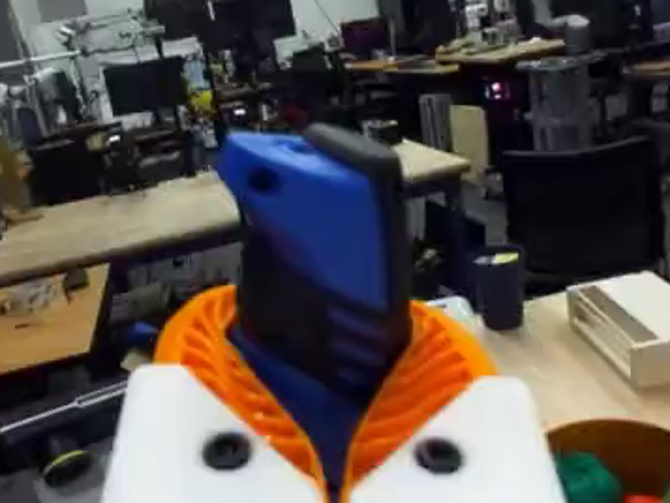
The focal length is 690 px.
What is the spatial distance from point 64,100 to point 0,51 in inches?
27.94

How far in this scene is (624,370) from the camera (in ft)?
2.684

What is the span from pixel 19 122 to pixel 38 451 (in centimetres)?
507.8

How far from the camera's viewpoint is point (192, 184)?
323.5 centimetres

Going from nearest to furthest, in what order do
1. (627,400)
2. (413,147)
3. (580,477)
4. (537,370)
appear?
1. (580,477)
2. (627,400)
3. (537,370)
4. (413,147)

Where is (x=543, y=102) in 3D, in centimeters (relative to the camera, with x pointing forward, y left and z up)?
(379.5, -113.1, 81.3)

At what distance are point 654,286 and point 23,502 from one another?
0.893 meters

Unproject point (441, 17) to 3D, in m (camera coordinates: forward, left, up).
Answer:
(5.276, -0.806, 1.773)

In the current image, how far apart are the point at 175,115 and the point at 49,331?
9.016ft

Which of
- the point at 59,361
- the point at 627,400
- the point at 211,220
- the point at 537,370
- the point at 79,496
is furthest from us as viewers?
the point at 211,220

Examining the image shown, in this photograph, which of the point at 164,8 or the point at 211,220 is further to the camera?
the point at 164,8

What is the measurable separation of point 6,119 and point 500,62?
3.322 metres

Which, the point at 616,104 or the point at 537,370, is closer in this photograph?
the point at 537,370

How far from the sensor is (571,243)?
6.368ft

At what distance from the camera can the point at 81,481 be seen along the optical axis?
0.289 metres

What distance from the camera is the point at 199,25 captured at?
525.4 cm

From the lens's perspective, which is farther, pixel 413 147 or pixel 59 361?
pixel 413 147

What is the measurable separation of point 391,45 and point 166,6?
6.191 ft

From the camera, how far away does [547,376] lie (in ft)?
2.842

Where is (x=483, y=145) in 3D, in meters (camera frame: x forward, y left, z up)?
(4.235, -0.901, 0.646)

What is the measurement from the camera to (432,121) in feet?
14.849

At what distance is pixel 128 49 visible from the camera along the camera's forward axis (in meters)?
5.300

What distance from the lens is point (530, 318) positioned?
103.0 cm
